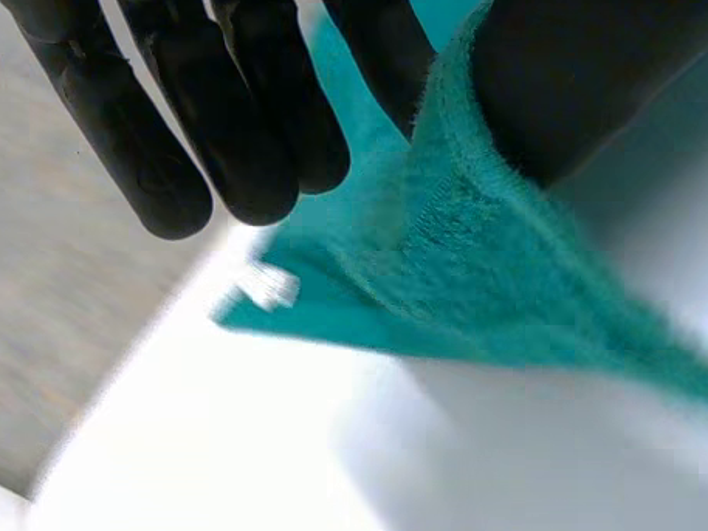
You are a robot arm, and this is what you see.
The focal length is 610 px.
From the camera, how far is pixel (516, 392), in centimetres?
around 21.2 cm
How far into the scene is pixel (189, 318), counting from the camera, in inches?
around 20.5 in
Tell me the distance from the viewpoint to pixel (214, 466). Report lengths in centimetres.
around 33.4 cm
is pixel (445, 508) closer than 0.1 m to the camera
no
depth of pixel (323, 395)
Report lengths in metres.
around 0.295 m
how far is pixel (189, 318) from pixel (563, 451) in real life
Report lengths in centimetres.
around 39.0 cm
